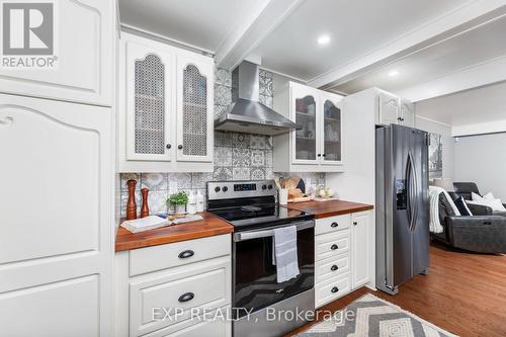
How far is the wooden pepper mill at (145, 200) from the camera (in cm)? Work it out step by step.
Edges: (144, 187), (144, 217)
Actual size: about 23.3 cm
Apparent size = 217 - 187 = 30 px
Focal length: about 220 px
Distance = focal length * actual size / apparent size = 220 * 23.3 / 30 = 170.9 cm
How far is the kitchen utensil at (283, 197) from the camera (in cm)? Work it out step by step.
Edges: (283, 188), (283, 205)
Actual size: about 17.2 cm
Apparent size = 205 - 188 = 17 px
Distance = focal length * actual size / apparent size = 220 * 17.2 / 17 = 222.6 cm
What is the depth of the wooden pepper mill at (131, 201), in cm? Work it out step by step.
Edges: (131, 179), (131, 219)
Actual size: about 30.2 cm
Apparent size = 219 - 179 = 40 px
Distance = focal length * actual size / apparent size = 220 * 30.2 / 40 = 166.1 cm
